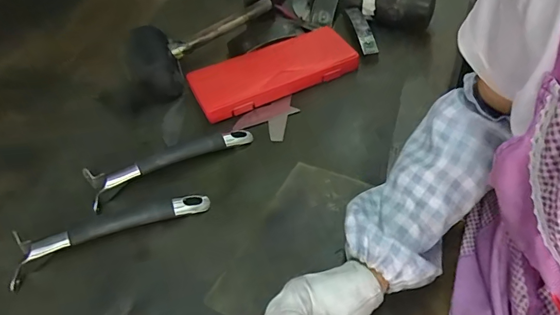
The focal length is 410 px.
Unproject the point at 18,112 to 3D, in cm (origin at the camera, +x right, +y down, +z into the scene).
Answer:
(-39.0, -6.6, 64.4)

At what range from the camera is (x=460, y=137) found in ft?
1.284

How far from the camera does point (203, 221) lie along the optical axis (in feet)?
1.618

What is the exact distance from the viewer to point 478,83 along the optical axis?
1.310 ft

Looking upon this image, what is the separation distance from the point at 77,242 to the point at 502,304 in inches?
17.46

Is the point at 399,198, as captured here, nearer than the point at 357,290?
No

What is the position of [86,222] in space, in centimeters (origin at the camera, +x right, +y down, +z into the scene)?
(-21.7, 7.4, 47.7)

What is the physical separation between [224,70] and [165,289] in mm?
326

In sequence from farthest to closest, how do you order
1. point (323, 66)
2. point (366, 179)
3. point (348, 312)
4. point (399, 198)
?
point (323, 66), point (366, 179), point (399, 198), point (348, 312)

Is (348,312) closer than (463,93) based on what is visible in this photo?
Yes

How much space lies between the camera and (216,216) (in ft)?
1.639

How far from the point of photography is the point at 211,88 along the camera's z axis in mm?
601

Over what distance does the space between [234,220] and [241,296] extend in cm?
9.6

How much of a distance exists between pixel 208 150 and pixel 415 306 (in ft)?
1.038

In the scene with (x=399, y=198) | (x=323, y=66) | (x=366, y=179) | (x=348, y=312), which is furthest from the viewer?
(x=323, y=66)

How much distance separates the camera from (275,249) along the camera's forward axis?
0.456 meters

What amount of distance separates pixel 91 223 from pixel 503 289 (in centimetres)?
43.9

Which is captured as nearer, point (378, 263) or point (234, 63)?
point (378, 263)

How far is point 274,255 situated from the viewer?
1.480 feet

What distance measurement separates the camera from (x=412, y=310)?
1.380 ft

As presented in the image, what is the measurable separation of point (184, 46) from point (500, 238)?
499mm

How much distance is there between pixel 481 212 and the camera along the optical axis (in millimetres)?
436

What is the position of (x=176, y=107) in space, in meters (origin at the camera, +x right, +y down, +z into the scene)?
(-0.153, -0.074, 0.623)
